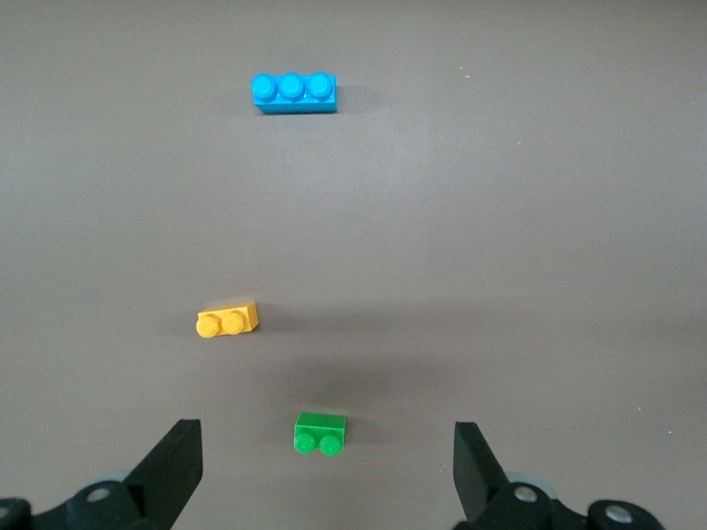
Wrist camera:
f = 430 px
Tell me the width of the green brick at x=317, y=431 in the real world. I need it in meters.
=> 0.044m.
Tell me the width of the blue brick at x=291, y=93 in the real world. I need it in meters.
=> 0.048m.
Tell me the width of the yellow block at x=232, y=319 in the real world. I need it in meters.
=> 0.035m.
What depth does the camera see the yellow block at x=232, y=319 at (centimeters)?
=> 51.1cm.
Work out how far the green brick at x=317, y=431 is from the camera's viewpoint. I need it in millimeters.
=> 532mm.
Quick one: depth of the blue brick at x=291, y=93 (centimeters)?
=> 48.3cm.
